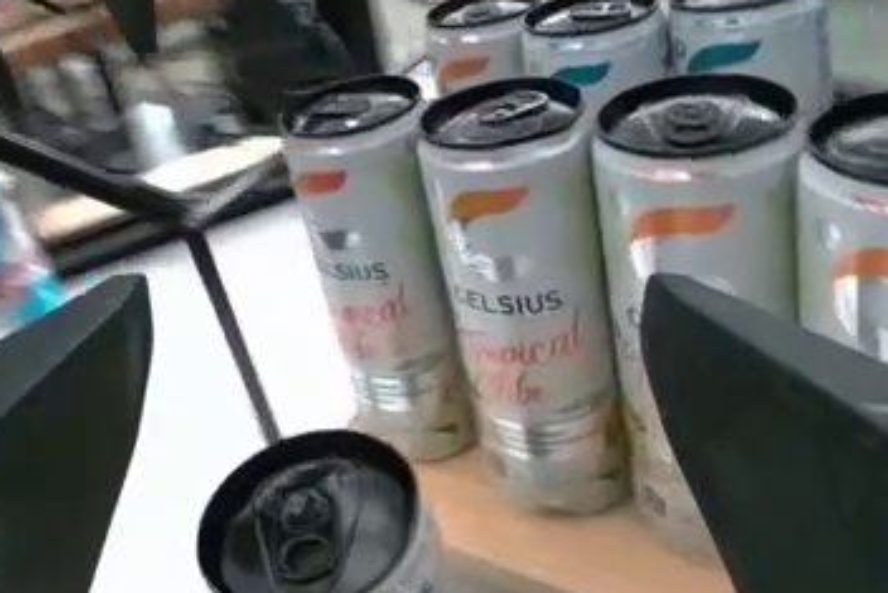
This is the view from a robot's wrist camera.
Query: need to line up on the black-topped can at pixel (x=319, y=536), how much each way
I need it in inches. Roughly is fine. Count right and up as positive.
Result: [+0, -3]
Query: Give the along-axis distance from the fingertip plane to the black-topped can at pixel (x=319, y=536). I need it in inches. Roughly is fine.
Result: 2
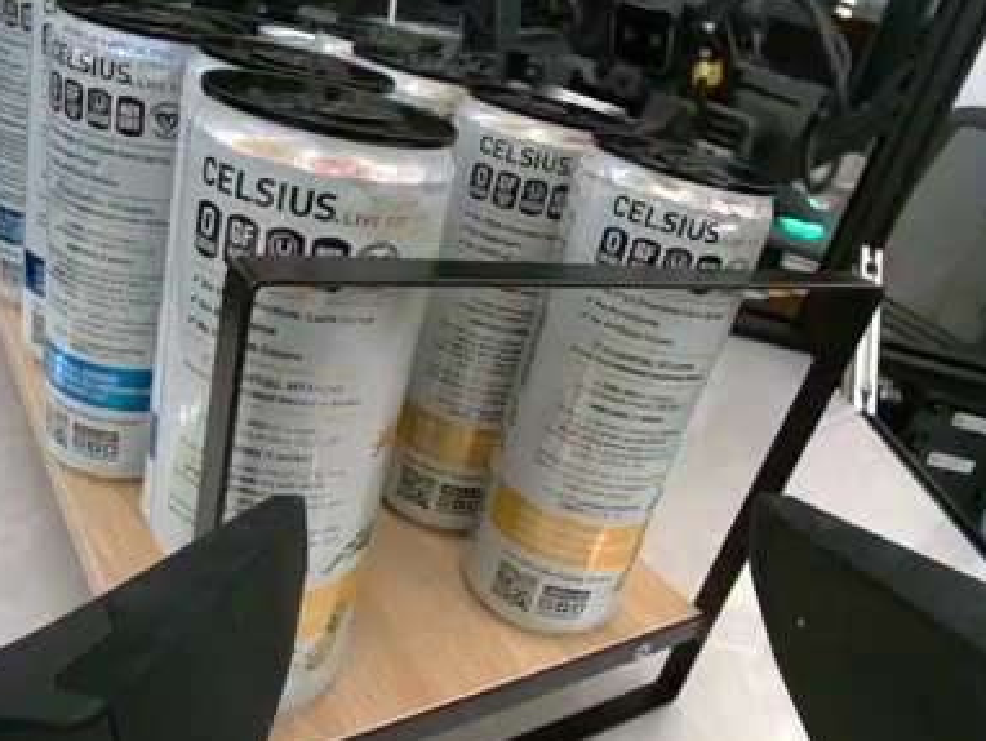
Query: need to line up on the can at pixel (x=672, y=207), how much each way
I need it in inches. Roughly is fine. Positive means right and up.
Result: [+2, +1]
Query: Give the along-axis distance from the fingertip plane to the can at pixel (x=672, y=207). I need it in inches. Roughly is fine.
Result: 5
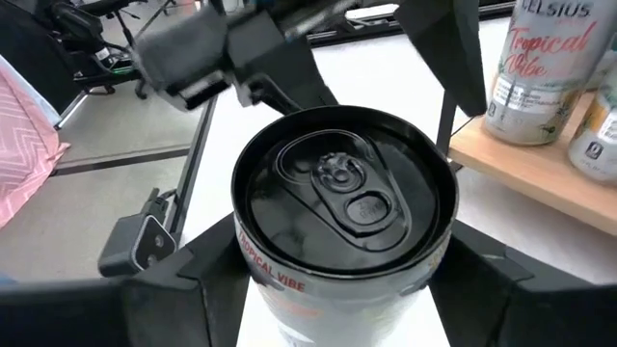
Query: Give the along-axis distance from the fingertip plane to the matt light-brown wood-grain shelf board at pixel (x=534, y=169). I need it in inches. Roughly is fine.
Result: 4
